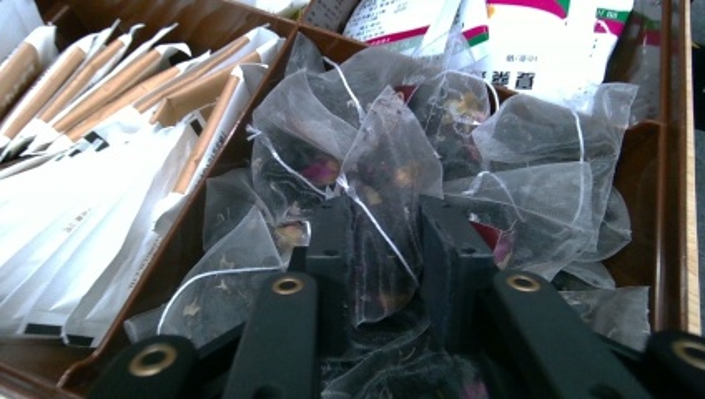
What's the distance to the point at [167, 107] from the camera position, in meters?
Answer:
Approximately 0.111 m.
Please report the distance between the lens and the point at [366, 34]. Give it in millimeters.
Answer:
Approximately 155 mm.
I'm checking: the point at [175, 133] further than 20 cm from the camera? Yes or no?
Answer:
No.
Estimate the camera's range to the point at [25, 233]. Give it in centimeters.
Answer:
Approximately 10.2 cm.
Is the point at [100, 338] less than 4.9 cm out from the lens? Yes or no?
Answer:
No.
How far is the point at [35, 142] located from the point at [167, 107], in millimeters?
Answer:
Approximately 51 mm.
